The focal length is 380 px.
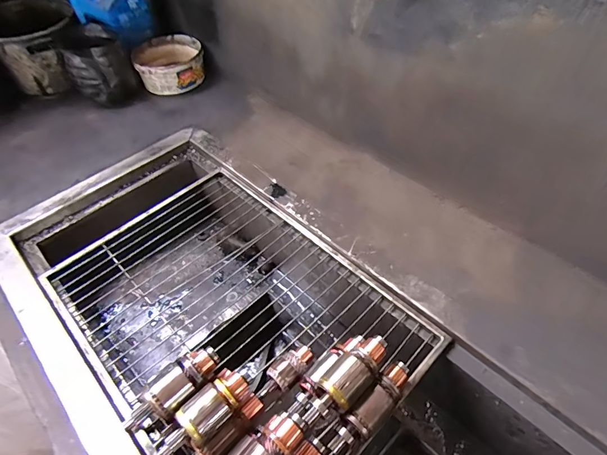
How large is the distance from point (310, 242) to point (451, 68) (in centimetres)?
38.9

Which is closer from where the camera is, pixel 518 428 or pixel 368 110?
pixel 518 428

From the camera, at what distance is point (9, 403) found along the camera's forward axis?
3.069 feet

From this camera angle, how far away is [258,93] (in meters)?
1.002

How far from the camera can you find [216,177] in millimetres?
892

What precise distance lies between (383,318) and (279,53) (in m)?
0.630

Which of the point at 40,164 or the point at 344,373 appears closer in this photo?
the point at 344,373

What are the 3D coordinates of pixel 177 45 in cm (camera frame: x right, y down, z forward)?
(-37.3, -53.7, 113.4)

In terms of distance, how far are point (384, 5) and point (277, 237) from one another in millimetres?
452

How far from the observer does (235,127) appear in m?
0.987

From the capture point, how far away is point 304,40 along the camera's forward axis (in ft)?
2.658

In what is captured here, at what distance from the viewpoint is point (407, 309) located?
2.126 ft

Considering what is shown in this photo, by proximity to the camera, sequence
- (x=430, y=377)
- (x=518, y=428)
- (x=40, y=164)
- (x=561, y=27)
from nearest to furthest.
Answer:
(x=561, y=27) → (x=518, y=428) → (x=430, y=377) → (x=40, y=164)

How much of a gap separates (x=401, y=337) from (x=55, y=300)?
1.986 feet

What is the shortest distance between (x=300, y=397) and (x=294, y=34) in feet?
2.329

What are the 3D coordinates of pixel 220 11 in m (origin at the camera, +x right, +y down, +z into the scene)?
(-0.214, -0.558, 0.991)

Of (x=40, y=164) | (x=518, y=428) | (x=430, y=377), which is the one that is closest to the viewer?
(x=518, y=428)

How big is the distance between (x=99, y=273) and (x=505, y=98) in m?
0.760

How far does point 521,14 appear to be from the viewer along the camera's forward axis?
1.623 ft

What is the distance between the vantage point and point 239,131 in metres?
0.975

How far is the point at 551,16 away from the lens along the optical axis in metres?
0.473

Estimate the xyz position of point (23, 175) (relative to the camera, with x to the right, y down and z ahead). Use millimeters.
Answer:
(-665, -124, 913)

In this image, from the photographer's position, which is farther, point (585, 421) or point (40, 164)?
point (40, 164)
